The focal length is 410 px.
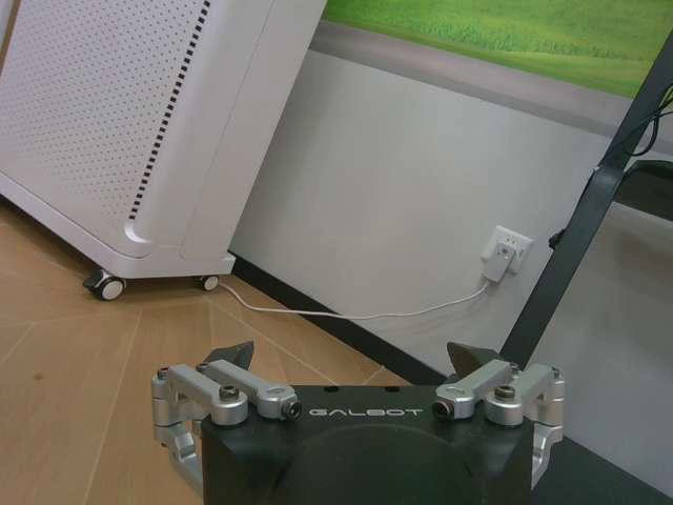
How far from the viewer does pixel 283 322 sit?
1046mm

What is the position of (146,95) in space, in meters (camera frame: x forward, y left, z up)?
(0.730, 0.330, 0.287)

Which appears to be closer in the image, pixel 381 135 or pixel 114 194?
pixel 114 194

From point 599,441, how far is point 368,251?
65.5 cm

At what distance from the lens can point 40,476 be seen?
40.1cm

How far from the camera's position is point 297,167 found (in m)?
1.165

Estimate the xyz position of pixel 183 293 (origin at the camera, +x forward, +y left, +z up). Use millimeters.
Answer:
(962, 347, -87)

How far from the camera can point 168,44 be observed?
71.0 centimetres

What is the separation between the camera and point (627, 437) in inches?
33.18

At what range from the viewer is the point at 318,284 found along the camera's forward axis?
1133mm

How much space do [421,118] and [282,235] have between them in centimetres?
48.8

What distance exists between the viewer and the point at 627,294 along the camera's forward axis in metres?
0.845

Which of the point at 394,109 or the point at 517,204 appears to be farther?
the point at 394,109

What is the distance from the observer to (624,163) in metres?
0.742

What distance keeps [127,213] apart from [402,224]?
24.50 inches

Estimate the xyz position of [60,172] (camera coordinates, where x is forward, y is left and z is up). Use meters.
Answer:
(0.824, 0.547, 0.169)

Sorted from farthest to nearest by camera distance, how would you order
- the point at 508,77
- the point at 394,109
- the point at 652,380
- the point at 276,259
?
the point at 276,259 > the point at 394,109 > the point at 508,77 > the point at 652,380

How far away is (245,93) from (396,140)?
0.411 meters

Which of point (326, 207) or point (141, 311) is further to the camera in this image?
point (326, 207)

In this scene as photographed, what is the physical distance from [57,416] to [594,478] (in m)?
0.843

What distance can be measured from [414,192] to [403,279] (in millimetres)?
220

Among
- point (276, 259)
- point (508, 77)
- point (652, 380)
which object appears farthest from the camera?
point (276, 259)

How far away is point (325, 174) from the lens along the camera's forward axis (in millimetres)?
1127
